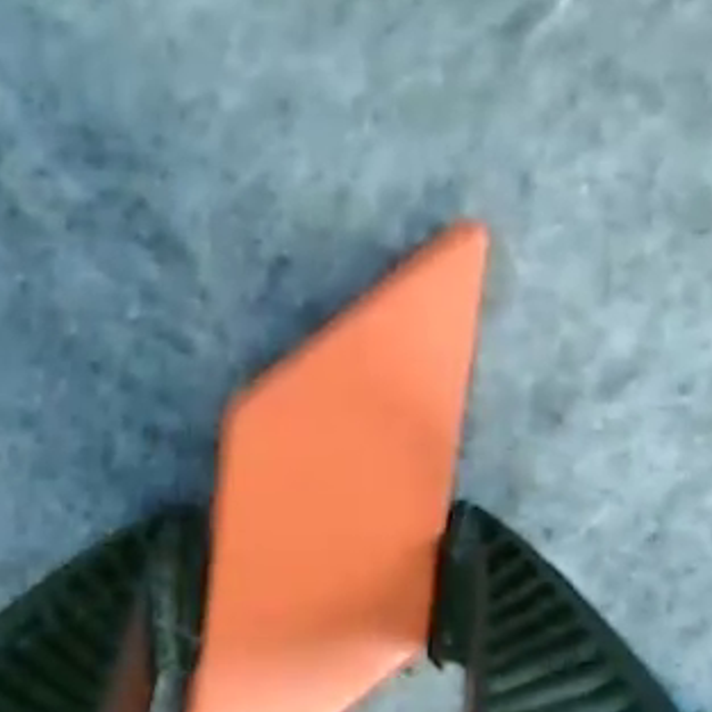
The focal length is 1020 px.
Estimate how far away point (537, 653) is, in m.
0.095
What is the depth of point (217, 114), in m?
0.113
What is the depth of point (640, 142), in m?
0.118
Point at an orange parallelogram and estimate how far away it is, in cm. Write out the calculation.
Pixel: (340, 446)
Edge pixels: (215, 509), (435, 545)
Size in pixels = sqrt((435 - 215)^2 + (545 - 509)^2) = 223 px
Real size ≈ 2.5 cm
Depth = focal length * real size / size in pixels = 1020 * 2.5 / 223 = 11.4 cm
